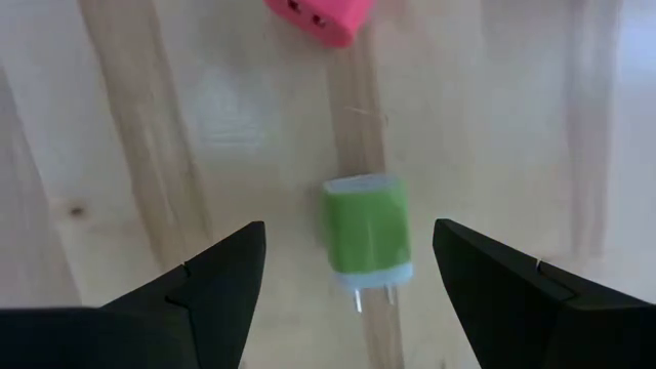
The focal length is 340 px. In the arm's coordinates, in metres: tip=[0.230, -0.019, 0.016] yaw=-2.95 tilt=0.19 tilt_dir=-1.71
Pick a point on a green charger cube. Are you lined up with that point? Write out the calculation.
Green charger cube: pixel (365, 204)
Where the gripper would land: (353, 226)
Gap right in the picture ~ 0.004 m
Gap up in the picture ~ 0.008 m
Picture right, in the arm's axes = (cos(yaw), sin(yaw)) = (cos(-2.95), sin(-2.95)) = (-0.982, -0.190)
Picture up, in the arm's axes = (-sin(yaw), cos(yaw)) = (0.190, -0.982)
Move = gap right * picture right + gap up * picture up = 0.004 * (-0.982, -0.190) + 0.008 * (0.190, -0.982) = (-0.002, -0.009) m
Target = tip + move = (0.230, -0.019) + (-0.002, -0.009) = (0.228, -0.028) m
Length of the move = sqrt((-0.002)**2 + (-0.009)**2) = 0.009 m
Lined up (within 0.02 m)? 0.009 < 0.02, so yes
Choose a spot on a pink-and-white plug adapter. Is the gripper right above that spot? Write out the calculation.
Pink-and-white plug adapter: pixel (329, 18)
Where the gripper would land: (353, 226)
Gap right in the picture ~ -0.010 m
Gap up in the picture ~ 0.070 m
Picture right, in the arm's axes = (cos(yaw), sin(yaw)) = (cos(-2.95), sin(-2.95)) = (-0.982, -0.190)
Picture up, in the arm's axes = (-sin(yaw), cos(yaw)) = (0.190, -0.982)
Move = gap right * picture right + gap up * picture up = -0.010 * (-0.982, -0.190) + 0.070 * (0.190, -0.982) = (0.023, -0.067) m
Target = tip + move = (0.230, -0.019) + (0.023, -0.067) = (0.253, -0.086) m
Length of the move = sqrt(0.023**2 + (-0.067)**2) = 0.071 m
Lined up (within 0.02 m)? 0.071 >= 0.02, so no
